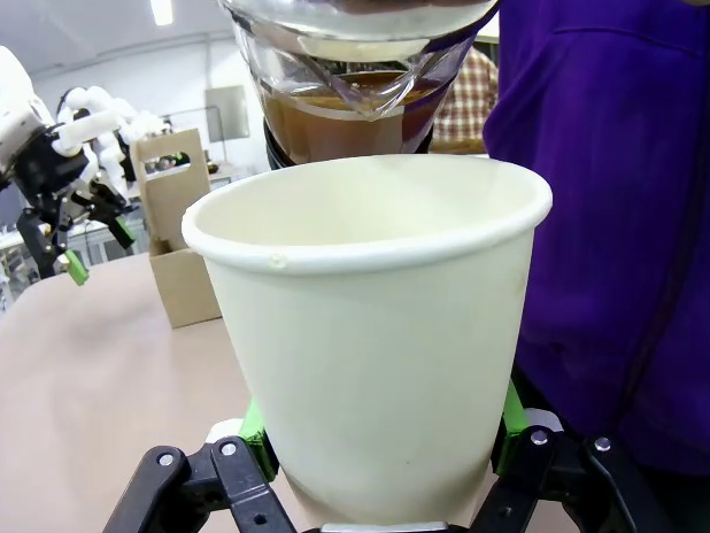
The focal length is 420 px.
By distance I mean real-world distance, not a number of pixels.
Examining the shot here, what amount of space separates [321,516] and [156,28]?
566.5 centimetres

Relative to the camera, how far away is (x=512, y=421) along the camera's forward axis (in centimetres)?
10.5

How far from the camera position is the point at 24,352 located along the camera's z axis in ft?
1.395

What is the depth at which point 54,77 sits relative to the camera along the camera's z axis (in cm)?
448.2

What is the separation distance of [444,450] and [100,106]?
88.00 inches

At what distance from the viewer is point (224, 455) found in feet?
0.303

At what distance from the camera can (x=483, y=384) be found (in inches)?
3.18

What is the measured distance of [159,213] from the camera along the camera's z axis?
0.505 metres

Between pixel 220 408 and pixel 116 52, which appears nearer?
pixel 220 408

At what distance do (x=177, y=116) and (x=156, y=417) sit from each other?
595.5 centimetres

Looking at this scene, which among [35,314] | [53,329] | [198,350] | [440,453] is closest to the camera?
[440,453]

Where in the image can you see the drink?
[337, 121]

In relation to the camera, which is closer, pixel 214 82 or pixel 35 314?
pixel 35 314

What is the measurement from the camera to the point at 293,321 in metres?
0.068

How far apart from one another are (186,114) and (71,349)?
578.4cm

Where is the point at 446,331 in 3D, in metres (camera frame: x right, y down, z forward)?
(0.015, 0.011, 0.069)

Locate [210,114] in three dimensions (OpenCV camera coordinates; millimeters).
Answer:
(-2076, -2195, 5511)

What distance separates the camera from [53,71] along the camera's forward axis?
14.599 feet
